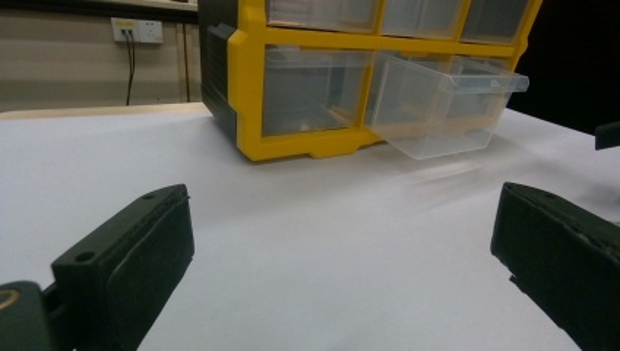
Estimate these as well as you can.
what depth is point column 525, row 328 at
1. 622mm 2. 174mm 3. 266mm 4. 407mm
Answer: 2. 174mm
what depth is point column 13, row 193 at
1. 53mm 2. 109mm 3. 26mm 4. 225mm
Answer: 4. 225mm
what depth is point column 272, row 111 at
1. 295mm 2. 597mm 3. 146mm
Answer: 1. 295mm
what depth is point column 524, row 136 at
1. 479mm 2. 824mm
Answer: 1. 479mm
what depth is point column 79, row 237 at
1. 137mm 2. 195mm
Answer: 2. 195mm
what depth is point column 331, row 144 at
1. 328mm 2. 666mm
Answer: 1. 328mm
